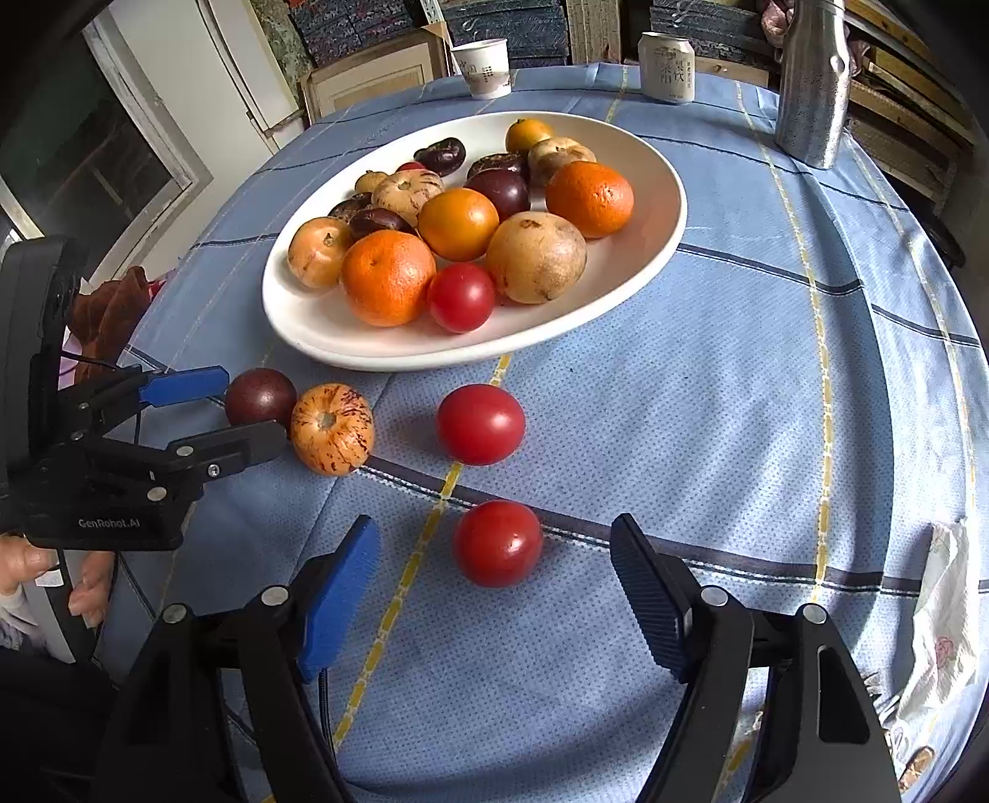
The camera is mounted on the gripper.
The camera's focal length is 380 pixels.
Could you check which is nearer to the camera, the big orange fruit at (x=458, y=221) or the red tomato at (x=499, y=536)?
The red tomato.
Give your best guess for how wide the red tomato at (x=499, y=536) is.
2.9 cm.
